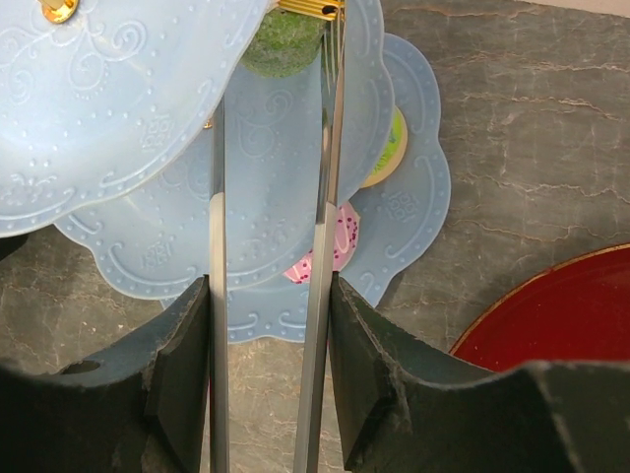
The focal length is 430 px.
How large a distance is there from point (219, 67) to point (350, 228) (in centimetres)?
18.1

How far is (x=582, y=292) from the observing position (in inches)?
10.67

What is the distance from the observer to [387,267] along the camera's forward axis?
28.4cm

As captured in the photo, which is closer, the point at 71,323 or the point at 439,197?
the point at 439,197

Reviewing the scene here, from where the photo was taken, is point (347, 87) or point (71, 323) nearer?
point (347, 87)

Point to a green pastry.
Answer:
[283, 44]

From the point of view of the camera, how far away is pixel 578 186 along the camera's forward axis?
0.28m

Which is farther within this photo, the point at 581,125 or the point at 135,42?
the point at 581,125

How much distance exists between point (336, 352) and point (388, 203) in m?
0.18

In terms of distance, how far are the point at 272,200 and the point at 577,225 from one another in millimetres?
202

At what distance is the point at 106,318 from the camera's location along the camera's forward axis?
13.33 inches

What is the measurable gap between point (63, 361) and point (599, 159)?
0.43 meters

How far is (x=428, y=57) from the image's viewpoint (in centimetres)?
31.6

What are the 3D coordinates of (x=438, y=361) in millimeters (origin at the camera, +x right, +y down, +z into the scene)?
(22, 23, 80)

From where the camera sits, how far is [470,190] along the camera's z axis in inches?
11.68

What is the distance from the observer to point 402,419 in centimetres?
6.4

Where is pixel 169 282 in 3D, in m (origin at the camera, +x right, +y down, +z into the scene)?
(-0.071, 0.022, 0.202)

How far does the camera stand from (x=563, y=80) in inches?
11.62

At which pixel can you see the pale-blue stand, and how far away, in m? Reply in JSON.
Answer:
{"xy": [9, 117], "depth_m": 0.127}
